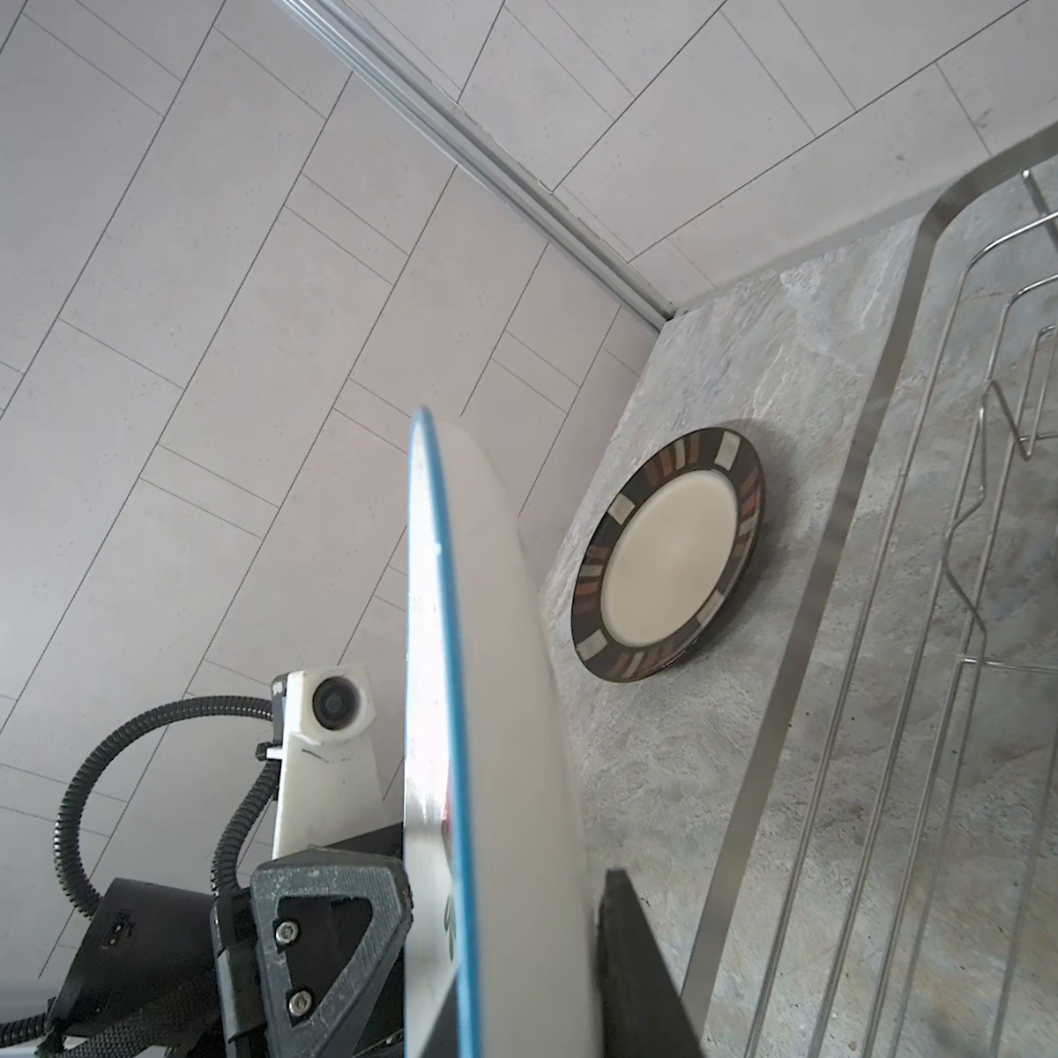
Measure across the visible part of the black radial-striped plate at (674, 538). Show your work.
Physical size: about 21.7 cm
Opposite edges: (590, 670), (745, 438)
Apparent size = sqrt((745 - 590)^2 + (670 - 438)^2) = 279 px
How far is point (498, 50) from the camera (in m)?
0.566
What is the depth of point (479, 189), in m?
0.705
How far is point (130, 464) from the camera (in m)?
0.607
